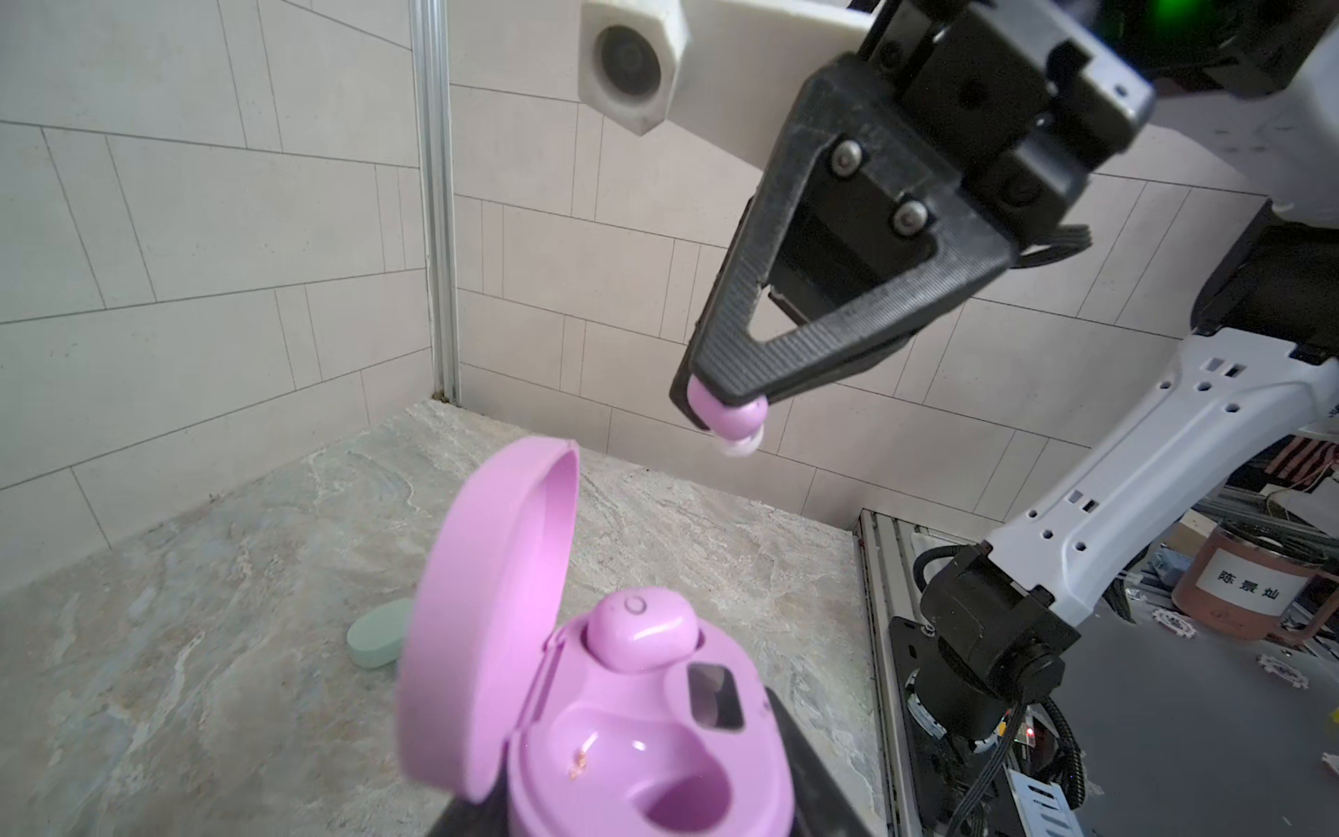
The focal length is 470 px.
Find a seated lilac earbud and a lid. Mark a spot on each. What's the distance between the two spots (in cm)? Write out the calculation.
Seated lilac earbud: pixel (644, 620), depth ~ 8.4 cm
Lid: pixel (490, 585), depth ~ 6.2 cm
Offset across the image ~ 2.3 cm
Depth offset = 8.4 - 6.2 = 2.2 cm
Straight-line distance = sqrt(offset across the image**2 + depth offset**2) = sqrt(2.3**2 + 2.2**2) = 3.2 cm
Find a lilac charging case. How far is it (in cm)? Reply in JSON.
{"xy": [621, 713], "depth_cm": 7.0}
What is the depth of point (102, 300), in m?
0.418
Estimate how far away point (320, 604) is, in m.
0.422
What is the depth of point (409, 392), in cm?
78.7
